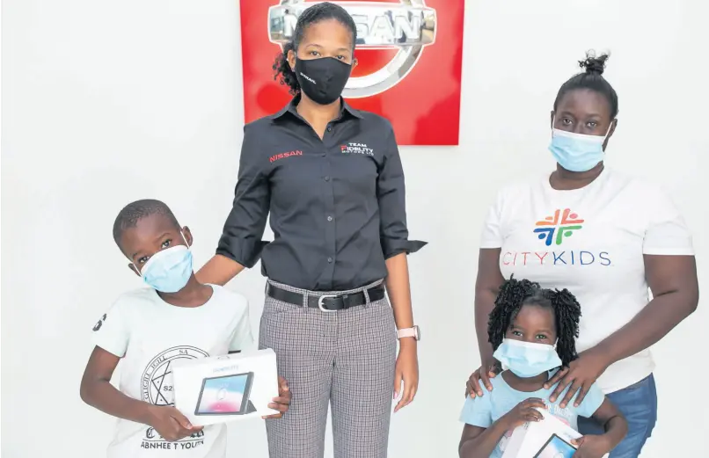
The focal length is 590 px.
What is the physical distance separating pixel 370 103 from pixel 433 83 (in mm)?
272

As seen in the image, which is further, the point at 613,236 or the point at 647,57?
the point at 647,57

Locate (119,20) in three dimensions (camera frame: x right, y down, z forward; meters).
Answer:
(-0.96, -0.85, 2.39)

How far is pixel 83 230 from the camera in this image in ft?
8.28

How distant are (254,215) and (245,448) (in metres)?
1.48

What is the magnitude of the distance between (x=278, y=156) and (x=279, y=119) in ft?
0.40

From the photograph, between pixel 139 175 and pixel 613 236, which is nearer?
pixel 613 236

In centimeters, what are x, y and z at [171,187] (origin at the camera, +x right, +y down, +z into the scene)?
(-78, -18, 250)

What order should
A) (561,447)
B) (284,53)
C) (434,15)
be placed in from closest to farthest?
1. (561,447)
2. (284,53)
3. (434,15)

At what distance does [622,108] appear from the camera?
250 cm

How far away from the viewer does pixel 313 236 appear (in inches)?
60.2

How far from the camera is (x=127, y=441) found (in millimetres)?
1459

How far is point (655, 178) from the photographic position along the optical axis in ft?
8.32

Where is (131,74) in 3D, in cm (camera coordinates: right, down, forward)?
(-92, -64, 242)

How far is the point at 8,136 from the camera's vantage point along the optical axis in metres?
2.45

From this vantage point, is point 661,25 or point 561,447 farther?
point 661,25

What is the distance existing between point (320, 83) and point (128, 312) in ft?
2.46

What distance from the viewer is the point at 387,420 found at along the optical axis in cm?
166

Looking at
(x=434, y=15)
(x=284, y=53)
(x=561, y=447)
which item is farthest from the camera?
(x=434, y=15)

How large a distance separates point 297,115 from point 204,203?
107 cm

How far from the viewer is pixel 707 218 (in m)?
2.54

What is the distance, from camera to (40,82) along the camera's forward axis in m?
2.43

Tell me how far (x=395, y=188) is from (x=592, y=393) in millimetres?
737
